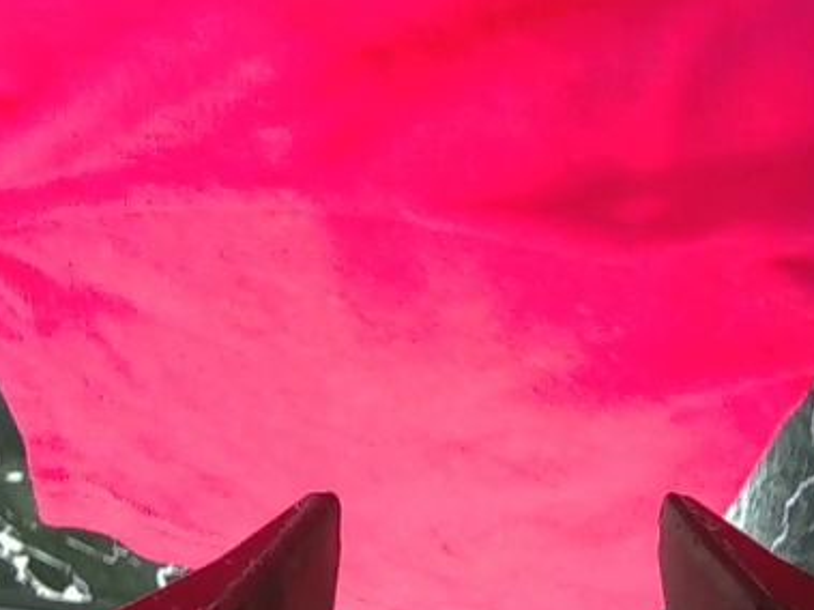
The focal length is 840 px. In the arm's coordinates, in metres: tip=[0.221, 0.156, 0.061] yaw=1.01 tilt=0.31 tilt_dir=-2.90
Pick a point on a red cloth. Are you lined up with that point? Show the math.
Red cloth: at (467, 207)
Going straight down, the gripper lands at: (550, 351)
Offset right in the picture ≈ -0.017 m
Offset up in the picture ≈ 0.034 m
Picture right, in the arm's axes = (cos(yaw), sin(yaw)) = (cos(1.01), sin(1.01)) = (0.532, 0.847)
Picture up, in the arm's axes = (-sin(yaw), cos(yaw)) = (-0.847, 0.532)
Move = offset right × picture right + offset up × picture up = -0.017 × (0.532, 0.847) + 0.034 × (-0.847, 0.532) = (-0.038, 0.004) m
Goal = tip + move = (0.221, 0.156) + (-0.038, 0.004) = (0.183, 0.160) m
Length of the move = √((-0.038)² + 0.004²) = 0.038 m
Lined up (within 0.02 m)? 0.038 ≥ 0.02, so no
